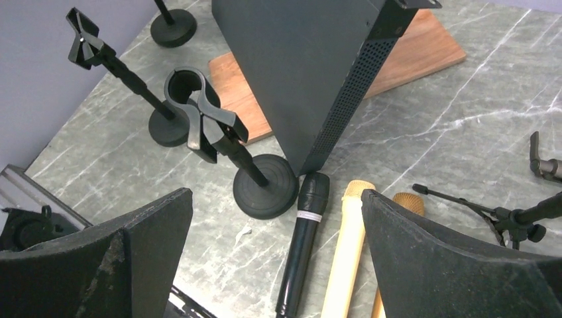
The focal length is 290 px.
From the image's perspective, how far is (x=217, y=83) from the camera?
57.6cm

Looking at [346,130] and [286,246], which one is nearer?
[286,246]

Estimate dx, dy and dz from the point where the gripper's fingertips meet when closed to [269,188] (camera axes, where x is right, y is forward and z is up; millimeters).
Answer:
(-21, 310, -30)

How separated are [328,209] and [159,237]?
357mm

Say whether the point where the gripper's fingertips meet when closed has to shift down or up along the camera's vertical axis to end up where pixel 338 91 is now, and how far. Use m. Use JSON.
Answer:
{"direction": "up", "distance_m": 0.087}

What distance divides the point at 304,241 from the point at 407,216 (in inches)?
12.43

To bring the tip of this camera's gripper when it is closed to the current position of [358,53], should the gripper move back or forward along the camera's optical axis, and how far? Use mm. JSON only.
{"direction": "forward", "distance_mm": 109}

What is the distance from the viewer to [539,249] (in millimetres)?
369

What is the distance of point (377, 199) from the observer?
12.2 centimetres

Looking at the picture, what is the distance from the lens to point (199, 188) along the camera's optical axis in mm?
505

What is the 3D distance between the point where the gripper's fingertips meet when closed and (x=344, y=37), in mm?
187

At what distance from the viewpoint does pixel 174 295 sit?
0.44m

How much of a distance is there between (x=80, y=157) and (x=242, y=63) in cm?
39.0

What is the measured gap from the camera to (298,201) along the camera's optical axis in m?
0.43

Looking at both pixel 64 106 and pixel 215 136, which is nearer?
pixel 215 136

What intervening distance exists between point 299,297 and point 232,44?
458mm

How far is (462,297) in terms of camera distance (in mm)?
62

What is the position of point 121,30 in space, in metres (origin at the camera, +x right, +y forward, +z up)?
(-0.411, 0.711, 0.317)

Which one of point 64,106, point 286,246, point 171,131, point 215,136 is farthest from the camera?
point 64,106

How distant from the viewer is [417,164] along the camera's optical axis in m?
0.44

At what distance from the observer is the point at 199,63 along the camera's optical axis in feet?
2.05

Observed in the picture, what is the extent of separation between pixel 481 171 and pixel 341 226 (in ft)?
0.74

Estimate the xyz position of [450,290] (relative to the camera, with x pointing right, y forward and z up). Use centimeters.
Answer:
(3.8, 6.7, -3.1)

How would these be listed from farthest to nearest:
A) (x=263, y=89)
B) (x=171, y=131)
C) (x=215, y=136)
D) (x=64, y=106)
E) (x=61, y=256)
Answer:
(x=64, y=106) → (x=171, y=131) → (x=263, y=89) → (x=215, y=136) → (x=61, y=256)

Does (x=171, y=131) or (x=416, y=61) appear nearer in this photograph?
(x=416, y=61)

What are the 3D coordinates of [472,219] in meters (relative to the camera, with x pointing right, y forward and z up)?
(0.261, 0.398, -0.086)

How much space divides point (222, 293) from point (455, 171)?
0.39m
